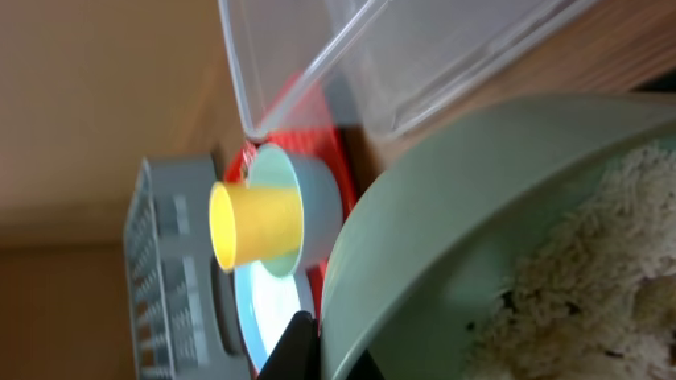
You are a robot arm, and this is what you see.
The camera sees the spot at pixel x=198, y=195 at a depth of 25.6 in.
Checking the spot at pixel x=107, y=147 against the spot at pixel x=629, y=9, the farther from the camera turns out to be the spot at pixel x=107, y=147.
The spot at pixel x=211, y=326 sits 23.6 in from the camera.
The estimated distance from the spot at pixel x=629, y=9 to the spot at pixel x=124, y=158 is 36.6 in.
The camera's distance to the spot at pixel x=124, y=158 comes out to 35.6 in.
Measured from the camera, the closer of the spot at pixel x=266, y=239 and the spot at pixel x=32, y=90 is the spot at pixel x=266, y=239.
